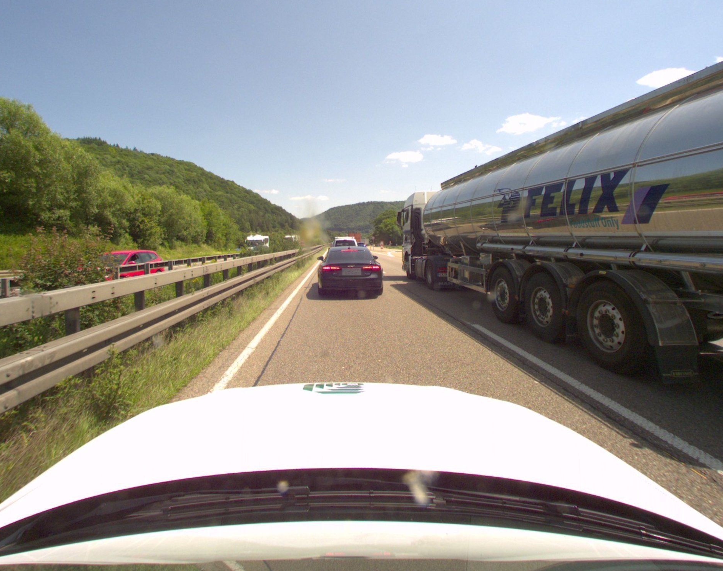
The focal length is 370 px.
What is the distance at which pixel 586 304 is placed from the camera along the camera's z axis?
509 cm

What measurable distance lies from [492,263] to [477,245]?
4.12 ft

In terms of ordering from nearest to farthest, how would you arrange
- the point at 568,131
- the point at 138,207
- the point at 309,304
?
the point at 568,131
the point at 309,304
the point at 138,207

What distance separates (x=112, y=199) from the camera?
39712 millimetres

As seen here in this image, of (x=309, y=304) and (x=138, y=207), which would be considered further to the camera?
(x=138, y=207)

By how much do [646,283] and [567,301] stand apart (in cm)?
127

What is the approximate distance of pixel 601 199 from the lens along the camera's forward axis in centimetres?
477

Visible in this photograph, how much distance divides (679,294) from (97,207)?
47.8m

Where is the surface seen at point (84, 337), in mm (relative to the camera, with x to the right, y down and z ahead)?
(-2680, 493, 3449)

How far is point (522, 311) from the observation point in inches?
259

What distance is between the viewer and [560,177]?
5544mm

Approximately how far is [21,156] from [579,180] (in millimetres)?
36616

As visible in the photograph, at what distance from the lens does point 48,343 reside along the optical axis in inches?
128

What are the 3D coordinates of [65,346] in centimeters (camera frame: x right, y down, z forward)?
(-248, 50, 297)

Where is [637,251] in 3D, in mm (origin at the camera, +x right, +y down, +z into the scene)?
(3067, -409, 4467)

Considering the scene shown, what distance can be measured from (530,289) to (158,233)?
51.1m

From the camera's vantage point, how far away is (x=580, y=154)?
17.3 ft

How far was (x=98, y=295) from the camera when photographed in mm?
3665

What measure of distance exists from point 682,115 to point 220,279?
8.99m

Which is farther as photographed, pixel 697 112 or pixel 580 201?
pixel 580 201

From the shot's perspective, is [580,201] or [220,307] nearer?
[580,201]

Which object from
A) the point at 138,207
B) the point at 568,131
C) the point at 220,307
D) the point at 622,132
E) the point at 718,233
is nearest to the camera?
the point at 718,233

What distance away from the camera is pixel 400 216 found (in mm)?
16490
